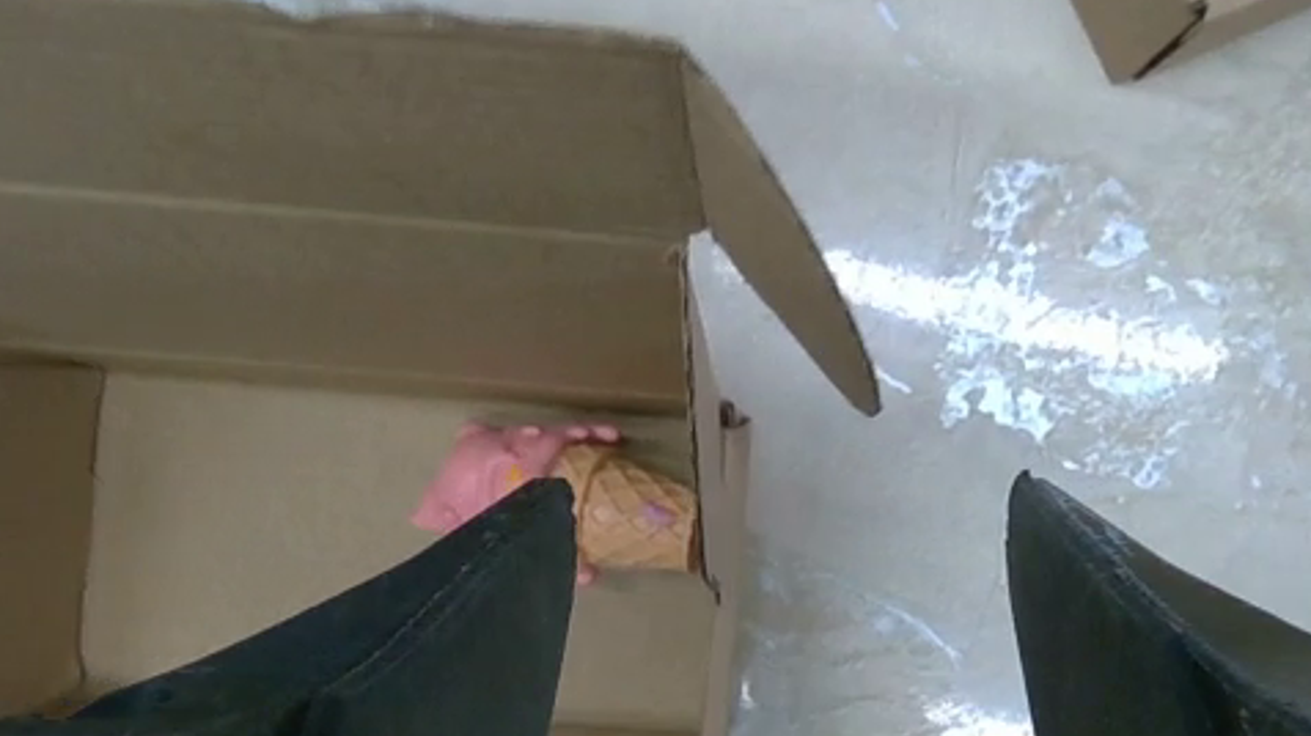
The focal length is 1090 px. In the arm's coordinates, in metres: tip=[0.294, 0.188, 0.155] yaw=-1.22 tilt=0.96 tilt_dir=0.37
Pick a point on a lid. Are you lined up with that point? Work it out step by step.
Lid: at (144, 174)
Going straight down, the gripper lands at: (801, 480)
Offset right in the picture ≈ -0.088 m
Offset up in the picture ≈ 0.044 m
Picture right, in the arm's axes = (cos(yaw), sin(yaw)) = (cos(-1.22), sin(-1.22)) = (0.344, -0.939)
Picture up, in the arm's axes = (-sin(yaw), cos(yaw)) = (0.939, 0.344)
Move = offset right × picture right + offset up × picture up = -0.088 × (0.344, -0.939) + 0.044 × (0.939, 0.344) = (0.011, 0.098) m
Goal = tip + move = (0.294, 0.188) + (0.011, 0.098) = (0.305, 0.286) m
Distance to move = √(0.011² + 0.098²) = 0.099 m
Lined up (within 0.02 m)? 0.099 ≥ 0.02, so no
